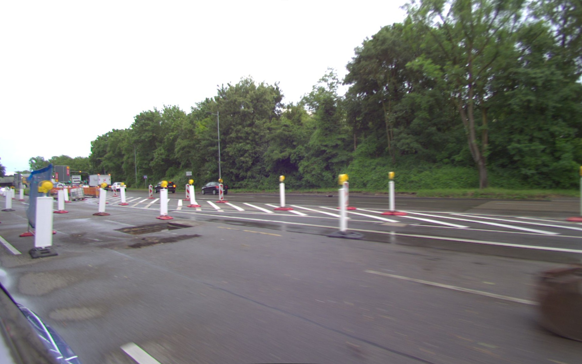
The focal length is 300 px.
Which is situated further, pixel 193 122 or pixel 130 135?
pixel 130 135

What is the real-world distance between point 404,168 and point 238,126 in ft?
68.3

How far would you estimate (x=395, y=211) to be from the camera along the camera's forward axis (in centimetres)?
1141

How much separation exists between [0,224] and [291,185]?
22.8 meters

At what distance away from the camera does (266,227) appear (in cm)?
989

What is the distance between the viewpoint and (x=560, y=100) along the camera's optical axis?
18538 millimetres

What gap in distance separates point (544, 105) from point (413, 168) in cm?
955

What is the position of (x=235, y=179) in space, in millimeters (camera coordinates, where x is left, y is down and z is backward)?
(6587, -201, -38678)

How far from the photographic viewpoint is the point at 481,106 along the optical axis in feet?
67.8

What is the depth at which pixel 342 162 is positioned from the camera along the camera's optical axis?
30.0 meters

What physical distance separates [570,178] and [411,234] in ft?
55.0

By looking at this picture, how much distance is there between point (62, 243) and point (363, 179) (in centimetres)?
2271

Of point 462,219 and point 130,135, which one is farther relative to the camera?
point 130,135

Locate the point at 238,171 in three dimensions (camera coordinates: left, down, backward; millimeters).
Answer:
(6064, -1124, -38252)

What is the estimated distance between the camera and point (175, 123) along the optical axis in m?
57.2

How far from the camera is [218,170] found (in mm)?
40996

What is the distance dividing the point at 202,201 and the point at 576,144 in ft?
80.3

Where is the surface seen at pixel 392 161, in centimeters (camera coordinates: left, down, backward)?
(-952, -167, -2717)

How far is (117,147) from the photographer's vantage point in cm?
7928

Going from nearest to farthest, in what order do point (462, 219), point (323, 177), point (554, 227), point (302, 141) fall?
point (554, 227)
point (462, 219)
point (323, 177)
point (302, 141)

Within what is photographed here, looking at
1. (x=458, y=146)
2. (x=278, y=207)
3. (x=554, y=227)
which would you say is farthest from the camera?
(x=458, y=146)

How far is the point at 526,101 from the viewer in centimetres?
1724
